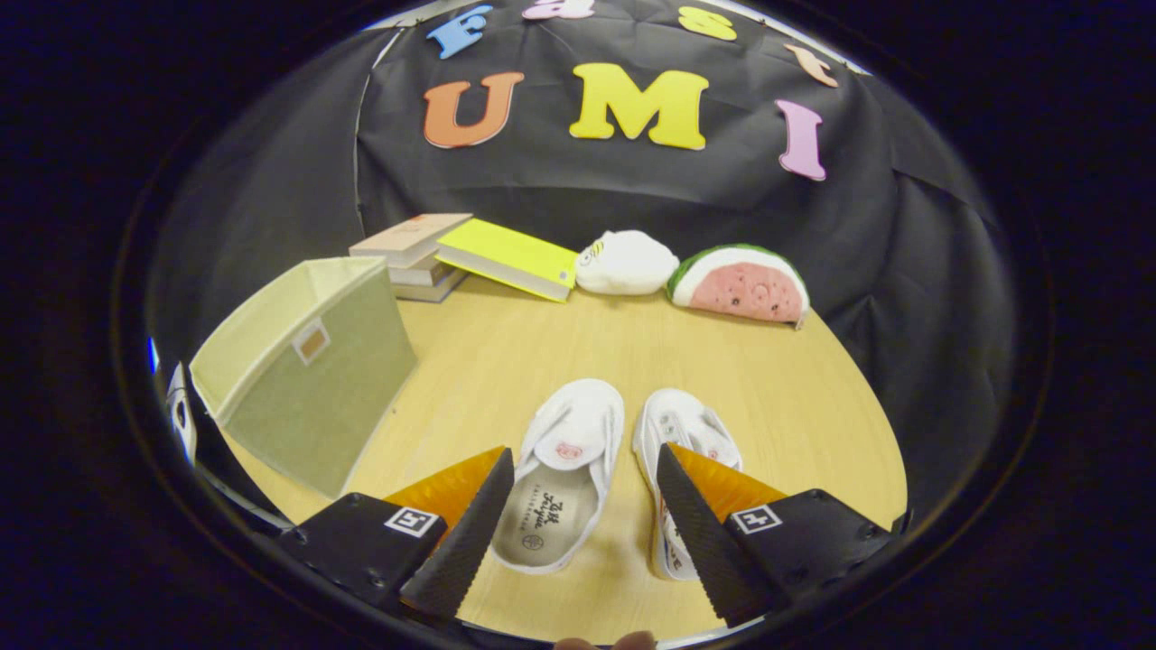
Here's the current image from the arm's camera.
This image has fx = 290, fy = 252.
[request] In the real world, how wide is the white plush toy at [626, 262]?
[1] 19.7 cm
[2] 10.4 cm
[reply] 1
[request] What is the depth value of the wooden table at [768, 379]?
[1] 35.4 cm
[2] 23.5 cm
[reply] 1
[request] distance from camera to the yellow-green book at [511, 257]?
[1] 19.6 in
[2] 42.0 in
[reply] 1
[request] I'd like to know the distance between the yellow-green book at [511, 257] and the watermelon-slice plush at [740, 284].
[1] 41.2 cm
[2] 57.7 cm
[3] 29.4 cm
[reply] 1
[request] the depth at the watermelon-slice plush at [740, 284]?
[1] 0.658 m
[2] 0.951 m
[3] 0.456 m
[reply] 3
